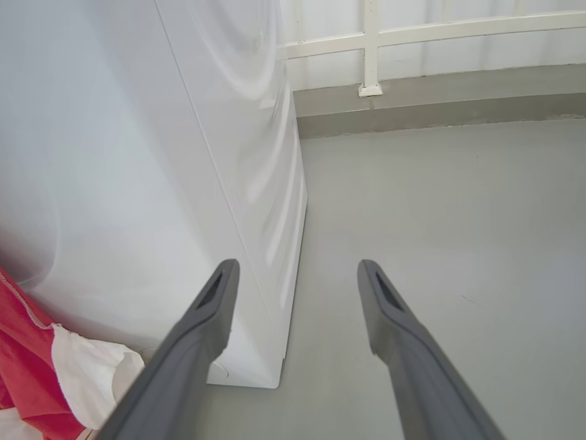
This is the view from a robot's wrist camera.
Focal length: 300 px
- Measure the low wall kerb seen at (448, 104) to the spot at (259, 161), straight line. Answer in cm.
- Estimated: 74.4 cm.
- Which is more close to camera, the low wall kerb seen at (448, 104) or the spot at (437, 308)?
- the spot at (437, 308)
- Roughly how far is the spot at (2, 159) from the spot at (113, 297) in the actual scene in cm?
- 14.0 cm or so.
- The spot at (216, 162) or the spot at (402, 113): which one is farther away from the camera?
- The spot at (402, 113), it's more distant.
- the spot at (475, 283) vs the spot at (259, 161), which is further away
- The spot at (475, 283) is the more distant one.
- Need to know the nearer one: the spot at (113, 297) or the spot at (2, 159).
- That would be the spot at (2, 159).
